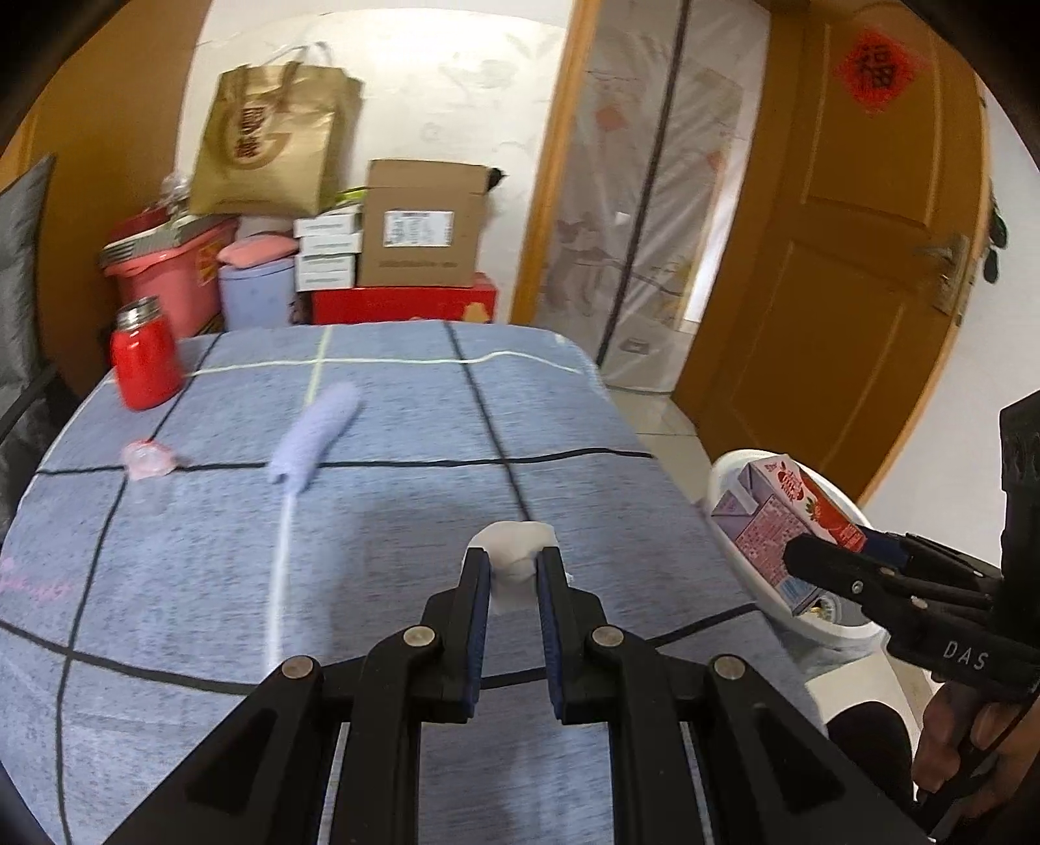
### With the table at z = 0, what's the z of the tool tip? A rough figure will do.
8 centimeters

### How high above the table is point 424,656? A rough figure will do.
11 centimeters

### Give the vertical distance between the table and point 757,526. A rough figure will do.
9 centimeters

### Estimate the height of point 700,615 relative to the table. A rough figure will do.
0 centimeters

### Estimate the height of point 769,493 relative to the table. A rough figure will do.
10 centimeters

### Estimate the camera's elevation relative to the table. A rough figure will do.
19 centimeters

